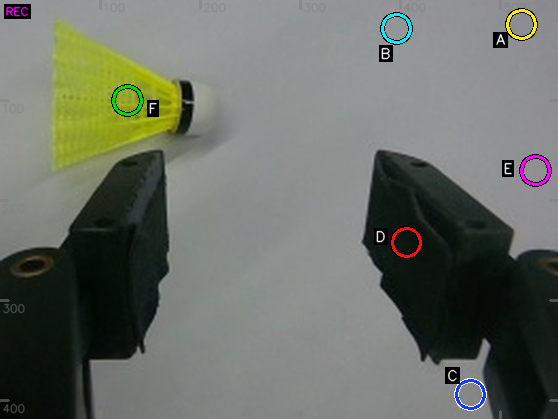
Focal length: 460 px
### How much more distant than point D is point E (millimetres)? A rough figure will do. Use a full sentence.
Taking point D as the reference, point E is farther away by 176 mm.

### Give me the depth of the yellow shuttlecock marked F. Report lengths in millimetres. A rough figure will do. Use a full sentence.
The yellow shuttlecock marked F sits 195 mm from the camera.

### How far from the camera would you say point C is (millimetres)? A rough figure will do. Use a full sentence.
Looking through the camera, point C is about 225 mm away.

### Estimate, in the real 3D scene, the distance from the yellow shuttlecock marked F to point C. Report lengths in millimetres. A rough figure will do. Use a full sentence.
Measured in 3D, the distance from the yellow shuttlecock marked F to point C is 208 mm.

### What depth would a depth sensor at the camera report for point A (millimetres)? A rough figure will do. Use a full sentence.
Looking through the camera, point A is about 299 mm away.

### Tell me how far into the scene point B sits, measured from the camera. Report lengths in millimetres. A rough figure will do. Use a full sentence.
Point B lies at roughly 280 mm from the camera.

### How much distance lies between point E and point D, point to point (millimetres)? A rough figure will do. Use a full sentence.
Measured point to point, point E and point D are 214 mm apart.

